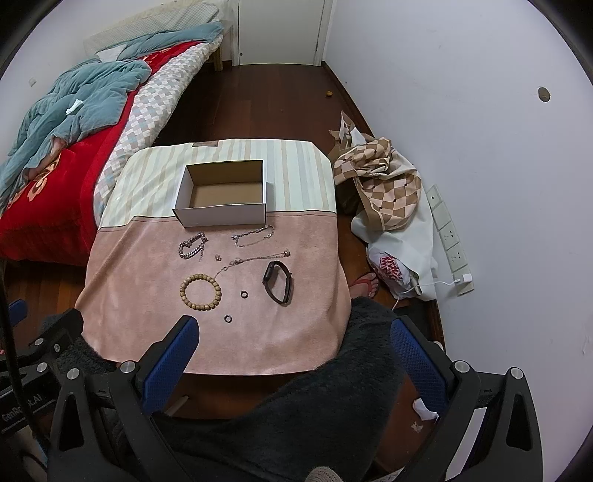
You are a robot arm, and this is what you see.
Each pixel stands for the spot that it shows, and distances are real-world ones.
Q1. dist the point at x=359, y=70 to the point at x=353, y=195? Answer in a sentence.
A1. The estimated distance from the point at x=353, y=195 to the point at x=359, y=70 is 1096 mm.

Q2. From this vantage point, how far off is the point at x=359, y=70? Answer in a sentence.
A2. From where the picture was taken, the point at x=359, y=70 is about 1187 mm away.

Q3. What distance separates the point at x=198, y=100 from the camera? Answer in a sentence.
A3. The point at x=198, y=100 is at a depth of 1389 mm.

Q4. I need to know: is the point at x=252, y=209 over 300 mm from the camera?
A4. Yes.

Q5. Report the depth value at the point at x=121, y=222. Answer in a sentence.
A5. In camera coordinates, the point at x=121, y=222 has a depth of 430 mm.

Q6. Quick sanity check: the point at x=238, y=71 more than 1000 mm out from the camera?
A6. Yes.

